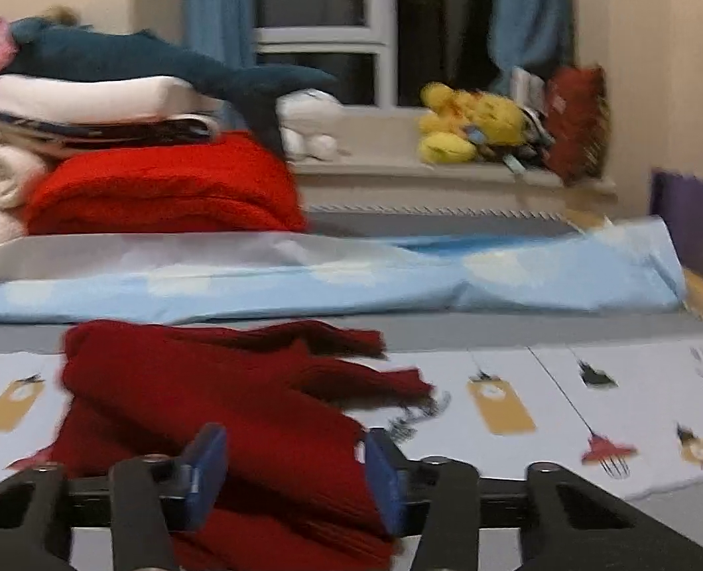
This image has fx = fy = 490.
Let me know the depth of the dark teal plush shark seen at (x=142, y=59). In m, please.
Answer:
0.962 meters, roughly.
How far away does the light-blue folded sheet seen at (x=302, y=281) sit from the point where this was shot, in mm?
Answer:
Estimated at 856 millimeters.
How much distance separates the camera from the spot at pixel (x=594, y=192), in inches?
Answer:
About 55.3 inches from the camera.
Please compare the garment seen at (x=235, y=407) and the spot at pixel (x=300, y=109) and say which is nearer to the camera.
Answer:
The garment seen at (x=235, y=407), by the look of it.
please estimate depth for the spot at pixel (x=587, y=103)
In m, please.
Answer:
The spot at pixel (x=587, y=103) sits about 1.290 meters away.
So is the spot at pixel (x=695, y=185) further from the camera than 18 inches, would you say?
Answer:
Yes
